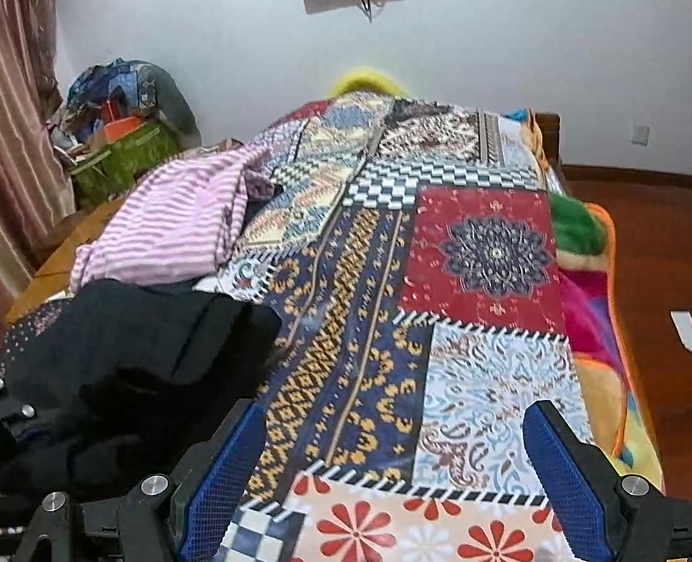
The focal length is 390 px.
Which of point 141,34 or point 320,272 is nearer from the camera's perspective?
point 320,272

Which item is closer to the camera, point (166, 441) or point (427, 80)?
point (166, 441)

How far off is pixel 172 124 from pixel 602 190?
2.064 meters

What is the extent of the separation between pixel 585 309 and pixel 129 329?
42.7cm

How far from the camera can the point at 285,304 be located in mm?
378

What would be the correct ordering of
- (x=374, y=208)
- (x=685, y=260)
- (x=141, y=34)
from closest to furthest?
(x=374, y=208) → (x=685, y=260) → (x=141, y=34)

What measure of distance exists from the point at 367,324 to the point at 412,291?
0.060m

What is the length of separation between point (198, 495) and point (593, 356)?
1.194 ft

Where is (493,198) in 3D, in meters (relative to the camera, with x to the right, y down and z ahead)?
(0.176, -0.103, 0.440)

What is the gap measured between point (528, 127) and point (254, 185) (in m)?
0.695

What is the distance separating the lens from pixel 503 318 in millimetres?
330

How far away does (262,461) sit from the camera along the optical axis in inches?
8.57

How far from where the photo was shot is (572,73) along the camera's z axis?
1.251 metres

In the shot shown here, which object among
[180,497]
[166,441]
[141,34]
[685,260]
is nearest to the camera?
[180,497]

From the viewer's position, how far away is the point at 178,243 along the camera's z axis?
18.13 inches

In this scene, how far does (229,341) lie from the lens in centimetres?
25.5

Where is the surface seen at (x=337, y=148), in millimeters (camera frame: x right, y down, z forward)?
(-20, -260, 734)

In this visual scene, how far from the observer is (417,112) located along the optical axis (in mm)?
774

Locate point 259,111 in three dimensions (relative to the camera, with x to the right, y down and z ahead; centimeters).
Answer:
(-42.5, -80.8, 170.5)

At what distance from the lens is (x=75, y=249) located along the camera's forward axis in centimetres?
87.8

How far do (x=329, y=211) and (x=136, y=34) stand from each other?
192.7 cm

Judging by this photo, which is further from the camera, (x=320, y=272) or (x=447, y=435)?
(x=320, y=272)

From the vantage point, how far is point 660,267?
1.011m
